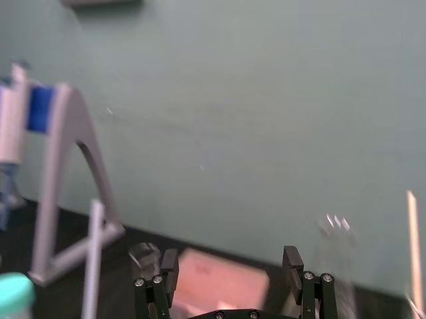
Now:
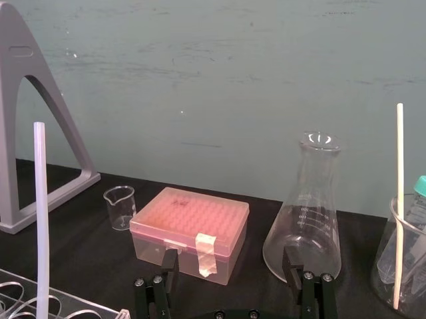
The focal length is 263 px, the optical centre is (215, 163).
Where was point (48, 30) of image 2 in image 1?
[89, 89]
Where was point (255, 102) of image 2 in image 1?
[273, 163]
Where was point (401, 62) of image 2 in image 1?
[411, 137]
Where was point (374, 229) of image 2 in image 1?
[392, 308]
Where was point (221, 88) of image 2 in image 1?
[240, 148]
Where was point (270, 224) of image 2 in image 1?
[287, 294]
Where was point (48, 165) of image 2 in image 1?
[76, 213]
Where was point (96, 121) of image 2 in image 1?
[121, 169]
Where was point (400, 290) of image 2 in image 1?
out of view
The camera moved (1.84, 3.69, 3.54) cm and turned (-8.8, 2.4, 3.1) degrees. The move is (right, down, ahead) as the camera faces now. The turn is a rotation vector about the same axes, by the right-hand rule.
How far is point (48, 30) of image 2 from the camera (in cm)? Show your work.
Match in image 1: (89, 89)
Lens distortion: small
Corrected for the turn = (89, 89) rotated by (8.8, -2.4, -3.1) degrees = (62, 49)
Parallax in y = 49 - 30 = 19 px
Pixels from centre = 49 - 163 = -114 px
Depth = (focal length * move down - pixels from centre * move ahead) / parallax = (263 * 3.69 - (-114) * 3.54) / 19 = (970.47 - (-403.56)) / 19 = 1374.03 / 19 = 72.3 cm
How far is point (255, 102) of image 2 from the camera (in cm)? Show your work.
Match in image 1: (273, 163)
Lens distortion: small
Corrected for the turn = (273, 163) rotated by (8.8, -2.4, -3.1) degrees = (261, 120)
Parallax in y = 120 - 102 = 18 px
Pixels from centre = 120 - 163 = -43 px
Depth = (focal length * move down - pixels from centre * move ahead) / parallax = (263 * 3.69 - (-43) * 3.54) / 18 = (970.47 - (-152.22)) / 18 = 1122.69 / 18 = 62.4 cm
